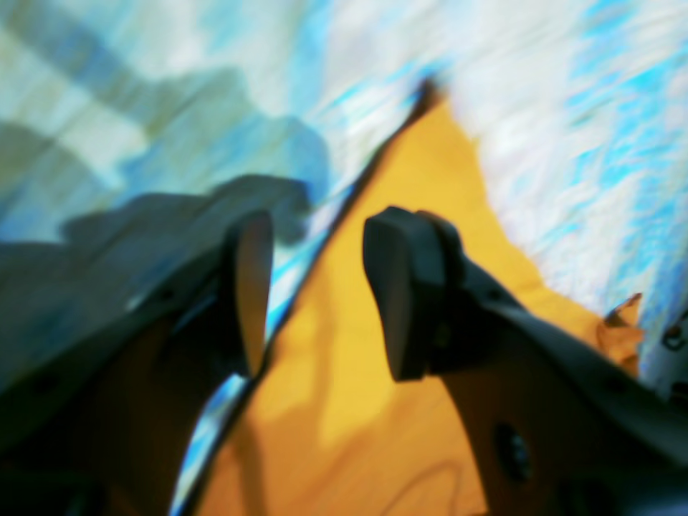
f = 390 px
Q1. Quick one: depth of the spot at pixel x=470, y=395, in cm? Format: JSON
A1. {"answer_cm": 8.6}

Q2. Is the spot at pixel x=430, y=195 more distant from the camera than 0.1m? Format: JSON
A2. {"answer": true}

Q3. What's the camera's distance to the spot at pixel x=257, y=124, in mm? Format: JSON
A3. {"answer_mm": 126}

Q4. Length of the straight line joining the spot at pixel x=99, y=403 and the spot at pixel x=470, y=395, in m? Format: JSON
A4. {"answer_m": 0.071}

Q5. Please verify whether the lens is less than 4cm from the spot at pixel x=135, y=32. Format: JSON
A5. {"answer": false}

